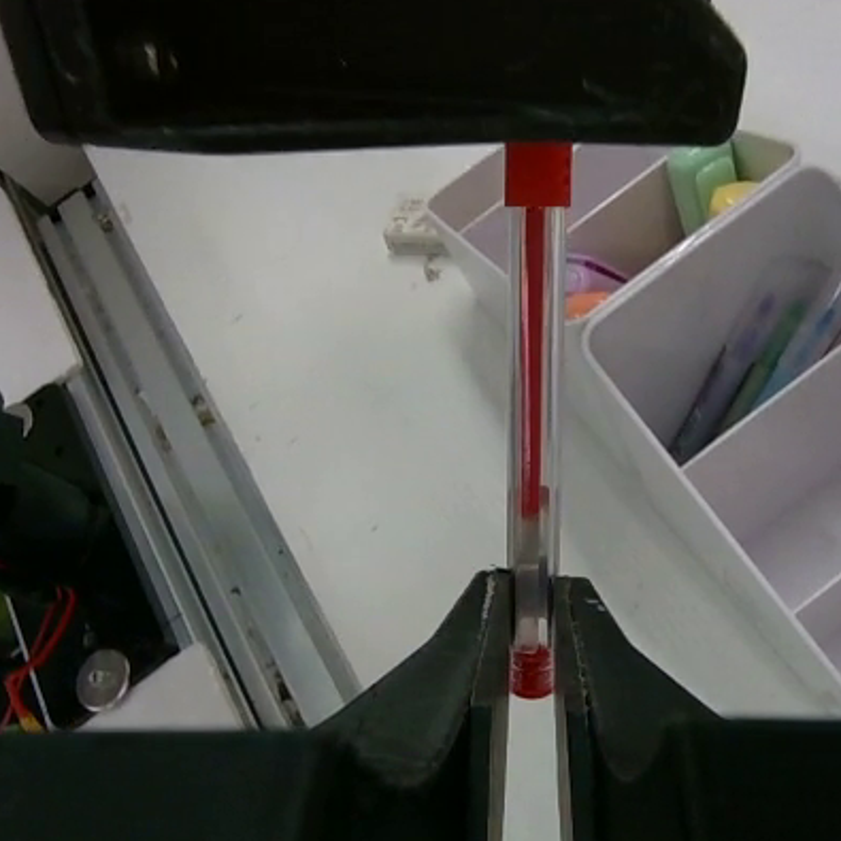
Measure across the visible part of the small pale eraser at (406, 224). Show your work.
Real size ≈ 2.9 cm
Opposite edges: (398, 205), (420, 256)
Size in pixels = √((420 − 398)² + (256 − 205)²) = 56 px
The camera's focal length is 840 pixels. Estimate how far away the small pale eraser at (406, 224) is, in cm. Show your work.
Distance = focal length × real size / size in pixels = 840 × 2.9 / 56 = 43.5 cm
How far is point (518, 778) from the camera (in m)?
0.342
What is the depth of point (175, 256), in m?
0.506
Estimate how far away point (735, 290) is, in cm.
28.3
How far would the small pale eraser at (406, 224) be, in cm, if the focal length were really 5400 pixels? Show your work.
Distance = focal length × real size / size in pixels = 5400 × 2.9 / 56 = 279.6 cm
